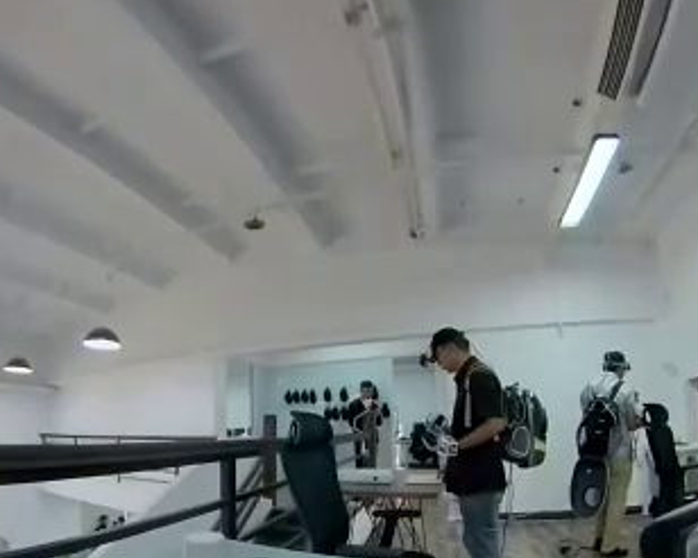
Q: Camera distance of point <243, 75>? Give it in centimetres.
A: 286cm.
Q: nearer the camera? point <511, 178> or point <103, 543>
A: Point <103, 543> is closer to the camera.
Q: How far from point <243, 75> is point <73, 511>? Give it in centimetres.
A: That's roughly 764cm.
